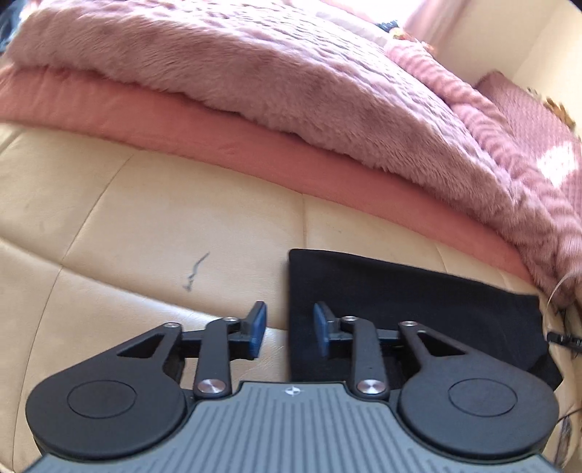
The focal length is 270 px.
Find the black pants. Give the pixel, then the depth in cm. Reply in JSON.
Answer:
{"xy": [407, 298], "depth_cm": 23.4}

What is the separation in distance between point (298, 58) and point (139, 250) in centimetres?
28.3

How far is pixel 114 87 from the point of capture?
0.828ft

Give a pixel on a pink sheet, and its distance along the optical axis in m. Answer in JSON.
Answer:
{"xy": [254, 145], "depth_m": 0.303}

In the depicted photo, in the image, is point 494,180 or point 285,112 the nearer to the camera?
point 285,112

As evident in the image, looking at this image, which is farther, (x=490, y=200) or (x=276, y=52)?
(x=490, y=200)

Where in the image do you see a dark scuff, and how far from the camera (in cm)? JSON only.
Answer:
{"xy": [194, 271], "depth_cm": 19.0}

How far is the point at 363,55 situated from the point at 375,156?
827 millimetres

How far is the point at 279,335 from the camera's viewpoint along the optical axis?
0.182 meters

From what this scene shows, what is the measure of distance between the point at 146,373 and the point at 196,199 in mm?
192

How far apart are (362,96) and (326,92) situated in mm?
50

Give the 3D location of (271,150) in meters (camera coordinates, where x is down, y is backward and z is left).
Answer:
(-0.109, -0.308, 0.023)

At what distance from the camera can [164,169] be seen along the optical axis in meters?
0.238

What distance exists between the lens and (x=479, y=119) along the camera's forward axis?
2.756 ft

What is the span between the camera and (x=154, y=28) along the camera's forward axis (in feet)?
0.748

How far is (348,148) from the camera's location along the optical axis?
0.331 meters

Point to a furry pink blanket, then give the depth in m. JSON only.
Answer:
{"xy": [291, 72], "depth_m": 0.284}

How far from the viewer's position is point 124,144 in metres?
0.243

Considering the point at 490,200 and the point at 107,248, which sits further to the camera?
the point at 490,200

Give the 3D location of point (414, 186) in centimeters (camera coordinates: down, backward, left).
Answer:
(-8.7, -38.1, -19.1)

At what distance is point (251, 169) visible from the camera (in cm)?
28.4
